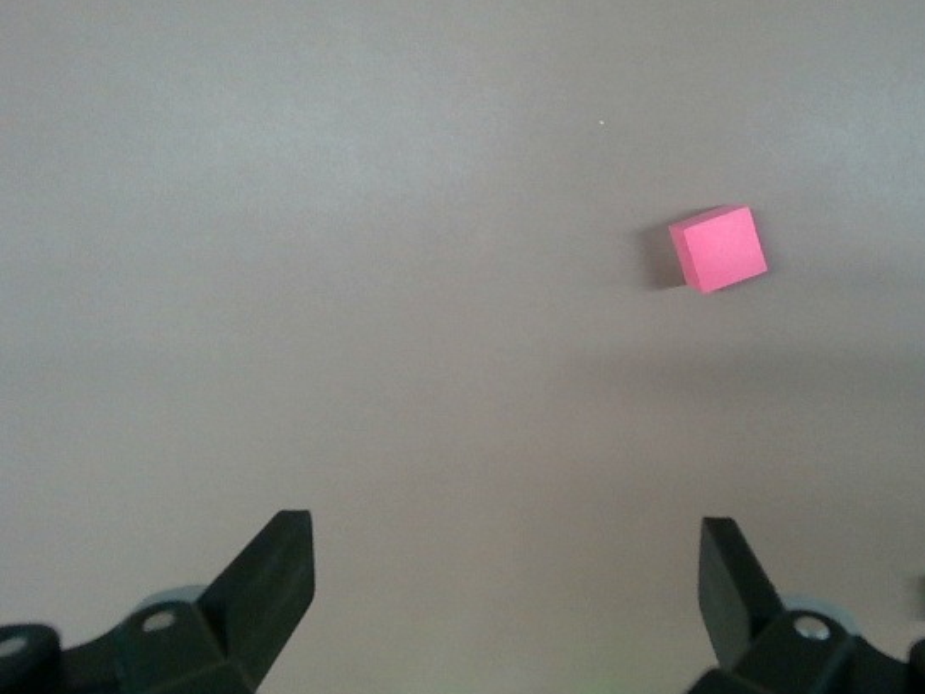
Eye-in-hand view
The gripper is lined up with the pink cube at (718, 246) once it moves 155 mm right and 77 mm up.
From the lens, the pink cube at (718, 246) is about 561 mm away.
